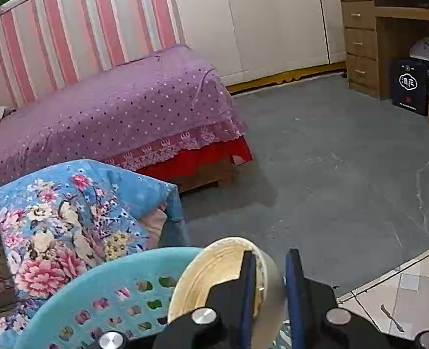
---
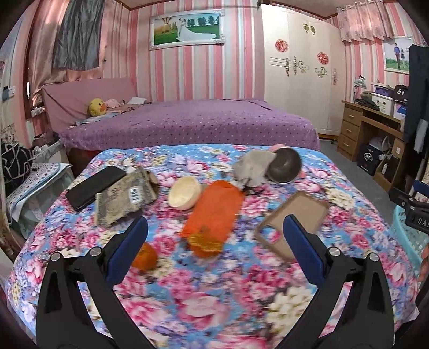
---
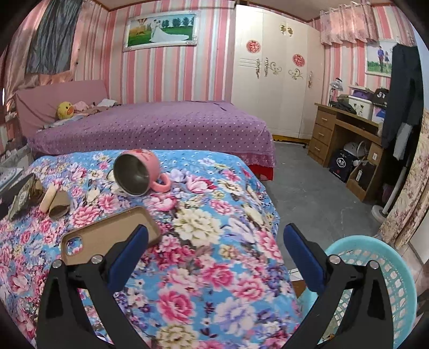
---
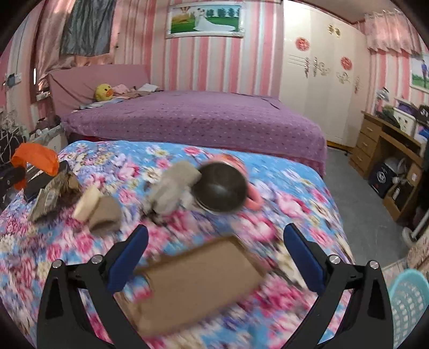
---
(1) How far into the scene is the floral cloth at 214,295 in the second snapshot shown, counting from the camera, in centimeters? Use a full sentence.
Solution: The camera is separated from the floral cloth at 214,295 in the second snapshot shown by 13.8 centimetres.
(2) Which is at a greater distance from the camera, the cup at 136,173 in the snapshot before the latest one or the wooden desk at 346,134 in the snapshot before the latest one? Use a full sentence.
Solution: Between the cup at 136,173 in the snapshot before the latest one and the wooden desk at 346,134 in the snapshot before the latest one, the one lying at greater depth is the wooden desk.
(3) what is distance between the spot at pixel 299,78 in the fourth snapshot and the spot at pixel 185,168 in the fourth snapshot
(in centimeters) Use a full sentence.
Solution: A string stretched from the spot at pixel 299,78 in the fourth snapshot to the spot at pixel 185,168 in the fourth snapshot would measure 228.2 centimetres.
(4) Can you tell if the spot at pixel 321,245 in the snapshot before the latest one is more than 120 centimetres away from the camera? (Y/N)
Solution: N
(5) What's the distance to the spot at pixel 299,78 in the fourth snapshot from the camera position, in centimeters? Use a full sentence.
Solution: The spot at pixel 299,78 in the fourth snapshot is at a depth of 170.9 centimetres.
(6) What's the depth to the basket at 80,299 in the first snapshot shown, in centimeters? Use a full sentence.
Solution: The distance between the camera and the basket at 80,299 in the first snapshot shown comes out to 23.7 centimetres.
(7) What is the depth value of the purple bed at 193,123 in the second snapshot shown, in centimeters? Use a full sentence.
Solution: Looking through the camera, the purple bed at 193,123 in the second snapshot shown is about 98.0 centimetres away.
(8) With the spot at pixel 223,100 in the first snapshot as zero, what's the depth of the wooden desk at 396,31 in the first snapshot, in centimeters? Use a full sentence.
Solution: The wooden desk at 396,31 in the first snapshot is more remote from the camera than the spot at pixel 223,100 in the first snapshot by 43.6 centimetres.
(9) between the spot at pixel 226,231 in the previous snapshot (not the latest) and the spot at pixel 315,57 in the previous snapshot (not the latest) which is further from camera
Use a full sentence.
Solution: Of the spot at pixel 226,231 in the previous snapshot (not the latest) and the spot at pixel 315,57 in the previous snapshot (not the latest), the one farther from the camera is the spot at pixel 315,57 in the previous snapshot (not the latest).
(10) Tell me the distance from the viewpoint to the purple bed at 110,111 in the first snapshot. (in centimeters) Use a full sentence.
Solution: The estimated depth of the purple bed at 110,111 in the first snapshot from the camera is 101.3 centimetres.
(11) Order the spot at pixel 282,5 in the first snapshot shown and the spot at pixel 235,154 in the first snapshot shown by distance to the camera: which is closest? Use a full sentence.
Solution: In the depth comparison of the spot at pixel 282,5 in the first snapshot shown and the spot at pixel 235,154 in the first snapshot shown, the closer one is the spot at pixel 235,154 in the first snapshot shown.
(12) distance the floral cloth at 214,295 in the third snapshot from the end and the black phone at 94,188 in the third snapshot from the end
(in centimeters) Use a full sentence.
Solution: A string stretched from the floral cloth at 214,295 in the third snapshot from the end to the black phone at 94,188 in the third snapshot from the end would measure 30.5 centimetres.
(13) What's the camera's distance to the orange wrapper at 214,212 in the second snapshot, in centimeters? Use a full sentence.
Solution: Seen from the camera, the orange wrapper at 214,212 in the second snapshot lies at a depth of 23.6 centimetres.
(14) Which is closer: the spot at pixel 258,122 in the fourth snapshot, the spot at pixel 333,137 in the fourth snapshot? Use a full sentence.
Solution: Out of the spot at pixel 258,122 in the fourth snapshot and the spot at pixel 333,137 in the fourth snapshot, closest to the camera is the spot at pixel 258,122 in the fourth snapshot.
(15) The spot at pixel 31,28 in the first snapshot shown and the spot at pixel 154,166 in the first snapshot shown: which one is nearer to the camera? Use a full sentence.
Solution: The nearer to the camera, of the spot at pixel 31,28 in the first snapshot shown and the spot at pixel 154,166 in the first snapshot shown, is the spot at pixel 154,166 in the first snapshot shown.
